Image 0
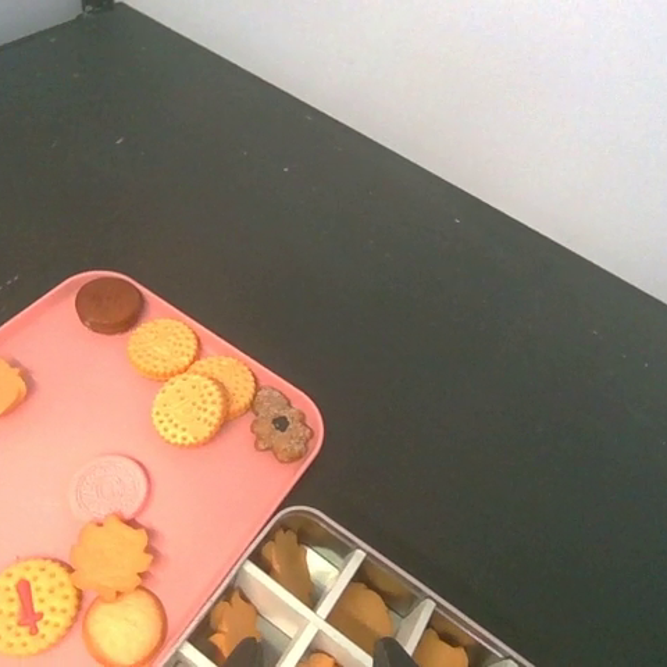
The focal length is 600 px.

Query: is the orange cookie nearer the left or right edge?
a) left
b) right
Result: a
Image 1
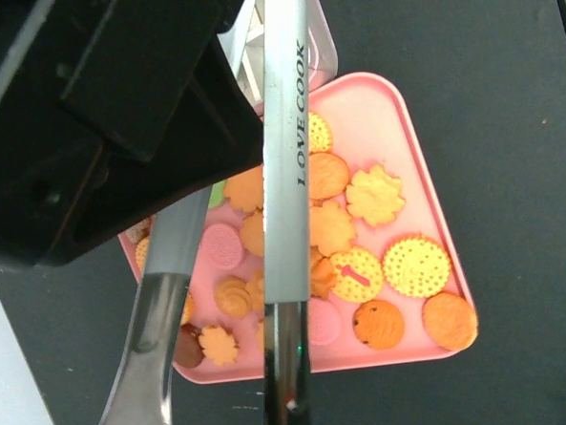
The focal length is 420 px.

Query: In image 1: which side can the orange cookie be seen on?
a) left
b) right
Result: b
